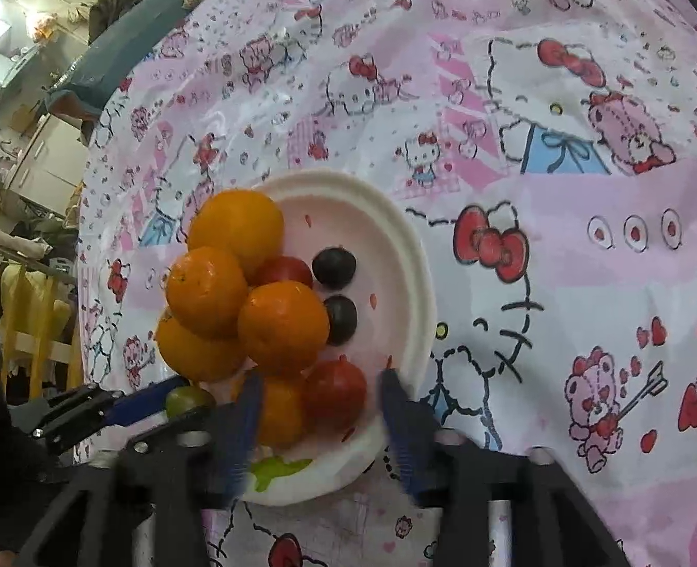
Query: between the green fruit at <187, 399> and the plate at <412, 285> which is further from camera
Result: the green fruit
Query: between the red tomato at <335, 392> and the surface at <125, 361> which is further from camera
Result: the surface at <125, 361>
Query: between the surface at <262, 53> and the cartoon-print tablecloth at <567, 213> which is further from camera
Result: the surface at <262, 53>
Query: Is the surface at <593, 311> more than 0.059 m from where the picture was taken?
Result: yes
